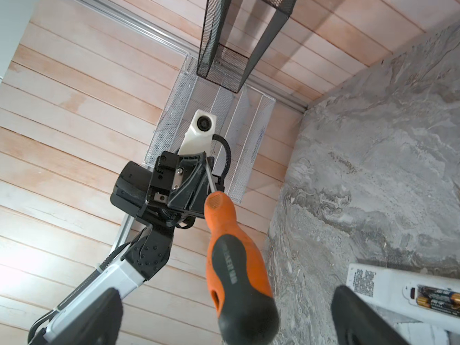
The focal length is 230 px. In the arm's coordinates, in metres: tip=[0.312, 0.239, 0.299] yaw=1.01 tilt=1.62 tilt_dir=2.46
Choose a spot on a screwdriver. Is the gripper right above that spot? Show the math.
Screwdriver: pixel (237, 276)
Where the gripper would land: (240, 306)
Offset right in the image ≈ 0.003 m
Offset up in the image ≈ 0.012 m
Image right, in the arm's axes = (cos(yaw), sin(yaw)) = (cos(1.01), sin(1.01)) = (0.532, 0.847)
Image up, in the arm's axes = (-sin(yaw), cos(yaw)) = (-0.847, 0.532)
Move = offset right × image right + offset up × image up = 0.003 × (0.532, 0.847) + 0.012 × (-0.847, 0.532) = (-0.009, 0.009) m
New position = tip + move = (0.312, 0.239) + (-0.009, 0.009) = (0.303, 0.248) m
Distance to move = √((-0.009)² + 0.009²) = 0.013 m
Lined up (within 0.02 m)? 0.013 < 0.02, so yes
